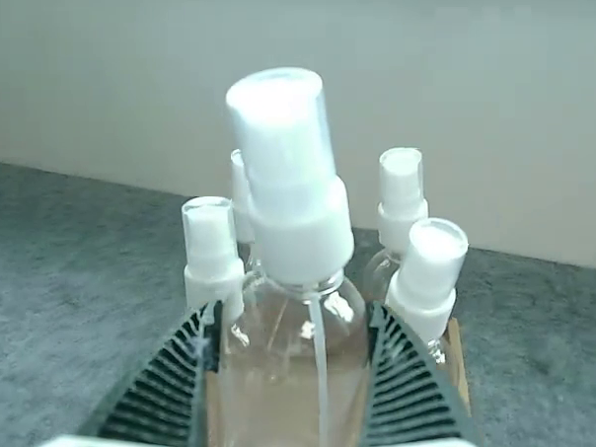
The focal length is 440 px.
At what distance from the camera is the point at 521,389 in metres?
0.269

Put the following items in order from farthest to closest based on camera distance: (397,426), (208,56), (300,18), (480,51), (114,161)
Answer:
1. (114,161)
2. (208,56)
3. (300,18)
4. (480,51)
5. (397,426)

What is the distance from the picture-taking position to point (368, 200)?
0.431 metres

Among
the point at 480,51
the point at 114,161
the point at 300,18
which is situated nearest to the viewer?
the point at 480,51

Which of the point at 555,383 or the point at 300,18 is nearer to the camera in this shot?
the point at 555,383

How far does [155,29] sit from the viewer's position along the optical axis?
1.402 ft

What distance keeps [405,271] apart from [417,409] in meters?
0.065

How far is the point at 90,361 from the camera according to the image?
0.934ft

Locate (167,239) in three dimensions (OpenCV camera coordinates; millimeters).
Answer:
(-122, 15, 416)

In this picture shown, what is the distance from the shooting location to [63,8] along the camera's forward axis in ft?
1.475

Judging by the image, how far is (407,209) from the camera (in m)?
0.191

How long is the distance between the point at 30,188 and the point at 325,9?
37.6 cm

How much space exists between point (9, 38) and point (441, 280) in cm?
55.0

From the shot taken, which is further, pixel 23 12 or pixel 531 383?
pixel 23 12

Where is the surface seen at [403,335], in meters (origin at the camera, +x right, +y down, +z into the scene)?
(0.025, 0.027, 0.106)

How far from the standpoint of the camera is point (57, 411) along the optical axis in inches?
9.89

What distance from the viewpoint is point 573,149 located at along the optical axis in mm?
352

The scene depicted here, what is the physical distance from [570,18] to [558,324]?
0.721 ft

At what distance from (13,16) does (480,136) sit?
48.8 cm

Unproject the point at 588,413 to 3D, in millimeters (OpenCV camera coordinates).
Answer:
(169, 111, 254)

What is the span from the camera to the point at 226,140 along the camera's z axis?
0.456m

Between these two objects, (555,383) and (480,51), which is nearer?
(555,383)

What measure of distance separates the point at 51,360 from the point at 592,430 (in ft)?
1.064
